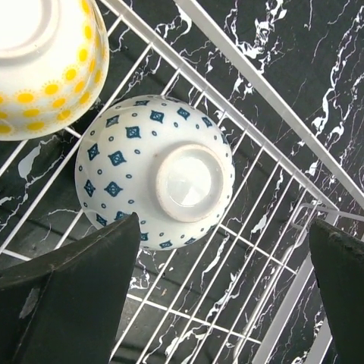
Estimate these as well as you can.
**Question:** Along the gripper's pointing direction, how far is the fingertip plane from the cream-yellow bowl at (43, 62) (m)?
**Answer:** around 0.050 metres

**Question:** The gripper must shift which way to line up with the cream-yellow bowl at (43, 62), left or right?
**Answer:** left

